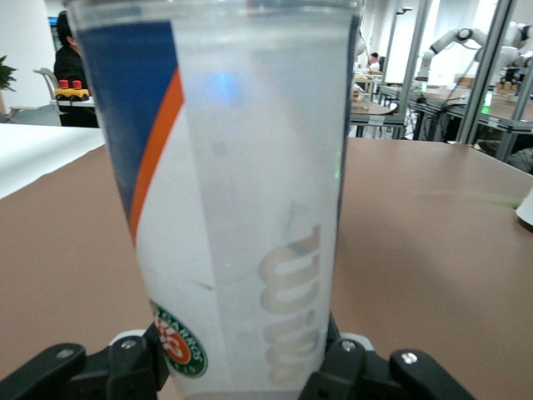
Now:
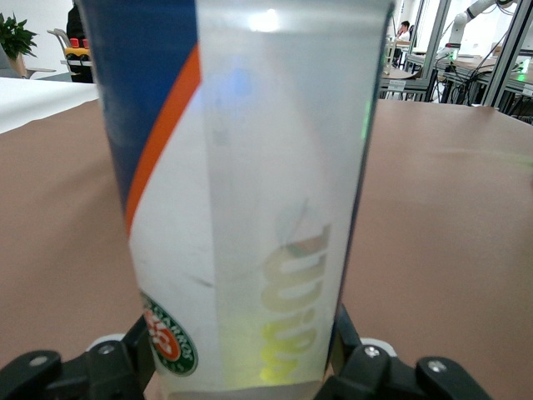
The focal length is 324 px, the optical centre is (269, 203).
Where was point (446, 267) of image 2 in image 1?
[457, 315]
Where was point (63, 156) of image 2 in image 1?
[84, 214]
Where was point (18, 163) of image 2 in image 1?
[42, 224]
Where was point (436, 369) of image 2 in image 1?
on the gripper
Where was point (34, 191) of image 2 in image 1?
[67, 255]
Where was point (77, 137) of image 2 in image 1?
[91, 191]
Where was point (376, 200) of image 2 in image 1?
[384, 249]
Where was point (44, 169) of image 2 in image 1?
[69, 230]
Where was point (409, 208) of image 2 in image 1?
[414, 257]
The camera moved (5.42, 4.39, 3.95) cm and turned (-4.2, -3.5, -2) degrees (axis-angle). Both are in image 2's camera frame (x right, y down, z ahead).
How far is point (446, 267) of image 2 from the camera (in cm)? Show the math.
Match in image 1: (457, 315)
Lens distortion: small
Corrected for the turn = (457, 315) rotated by (4.2, 3.5, 2) degrees = (476, 300)
Disparity in y = 300 - 267 = 33 px
Pixels from centre = 300 - 203 = 97 px
Depth = (focal length × move down - pixels from centre × move ahead) / disparity = (324 × 4.39 - 97 × 3.95) / 33 = (1422.36 - 383.15) / 33 = 1039.21 / 33 = 31.5 cm
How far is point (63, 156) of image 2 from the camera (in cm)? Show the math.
Match in image 1: (84, 214)
Lens distortion: small
Corrected for the turn = (84, 214) rotated by (4.2, 3.5, 2) degrees = (109, 184)
Disparity in x = 109 - 63 = 46 px
Pixels from centre = 109 - 269 = -160 px
Depth = (focal length × move right - pixels from centre × move ahead) / disparity = (324 × 5.42 - (-160) × 3.95) / 46 = (1756.08 - (-632)) / 46 = 2388.08 / 46 = 51.9 cm
